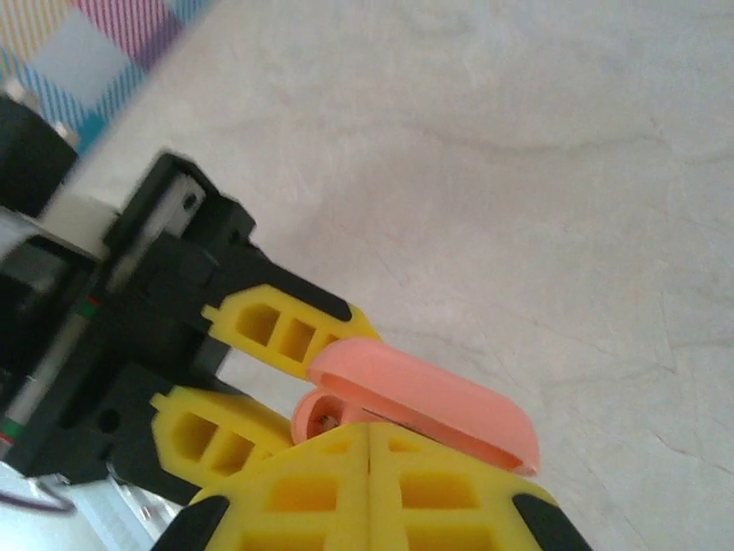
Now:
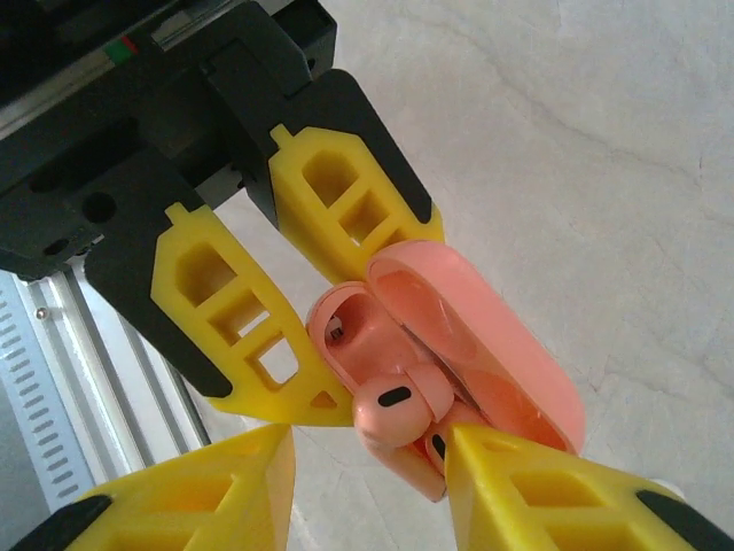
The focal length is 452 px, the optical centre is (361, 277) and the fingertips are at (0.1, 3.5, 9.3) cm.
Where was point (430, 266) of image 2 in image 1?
[342, 363]
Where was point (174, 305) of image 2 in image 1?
[182, 468]
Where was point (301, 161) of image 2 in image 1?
[231, 322]
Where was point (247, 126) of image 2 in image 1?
[184, 319]
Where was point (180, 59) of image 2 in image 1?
[128, 296]
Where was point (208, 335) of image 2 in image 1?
[215, 479]
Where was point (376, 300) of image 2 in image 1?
[335, 394]
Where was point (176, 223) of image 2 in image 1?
[160, 408]
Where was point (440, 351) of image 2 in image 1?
[394, 418]
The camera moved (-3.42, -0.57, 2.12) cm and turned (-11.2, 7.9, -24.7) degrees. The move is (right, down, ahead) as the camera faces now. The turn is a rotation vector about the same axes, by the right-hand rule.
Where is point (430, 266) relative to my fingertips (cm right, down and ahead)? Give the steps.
In image 1: (342, 363)
Lens distortion: small
With the camera's turn undone = (342, 363) rotated by (11.2, -7.9, 24.7) degrees = (266, 248)
Disparity in x = 266 − 430 = -164 px
Pixels from centre = 266 − 361 = -95 px
Depth = (focal length × move right − pixels from centre × move ahead) ÷ disparity = (452 × (-3.42) − (-95) × 2.12) ÷ (-164) = (-1545.84 − (-201.4)) ÷ (-164) = -1344.44 ÷ (-164) = 8.2 cm
Right of the camera = (x − centre x) × depth ÷ focal length = (430 − 361) × 8.2 ÷ 452 = 1.3 cm
Down from the camera = (y − centre y) × depth ÷ focal length = (266 − 277) × 8.2 ÷ 452 = -0.2 cm
Offset = (right, down, depth) − fingertips = (1.3, -0.2, 8.2) − (0.1, 3.5, 9.3) = (1.2, -3.7, -1.1) cm
Between the fingers? no
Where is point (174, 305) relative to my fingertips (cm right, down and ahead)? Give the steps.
In image 1: (182, 468)
Lens distortion: small
With the camera's turn undone = (182, 468) rotated by (11.2, -7.9, 24.7) degrees = (69, 277)
Disparity in x = 69 − 174 = -105 px
Pixels from centre = 69 − 361 = -292 px
Depth = (focal length × move right − pixels from centre × move ahead) ÷ disparity = (452 × (-3.42) − (-292) × 2.12) ÷ (-105) = (-1545.84 − (-619.04)) ÷ (-105) = -926.8 ÷ (-105) = 8.8 cm
Right of the camera = (x − centre x) × depth ÷ focal length = (174 − 361) × 8.8 ÷ 452 = -3.6 cm
Down from the camera = (y − centre y) × depth ÷ focal length = (305 − 277) × 8.8 ÷ 452 = 0.5 cm
Offset = (right, down, depth) − fingertips = (-3.6, 0.5, 8.8) − (0.1, 3.5, 9.3) = (-3.7, -3.0, -0.5) cm
Between the fingers? no
